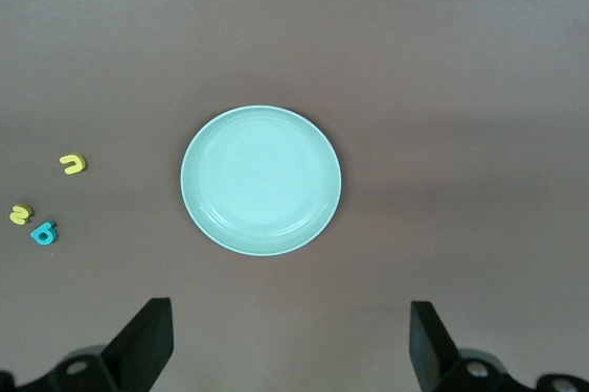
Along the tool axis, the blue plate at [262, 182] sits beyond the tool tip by 14.2 in.
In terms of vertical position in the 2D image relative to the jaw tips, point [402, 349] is further down.
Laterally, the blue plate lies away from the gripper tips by 2.5 in to the left.
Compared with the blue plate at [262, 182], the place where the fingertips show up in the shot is lower.
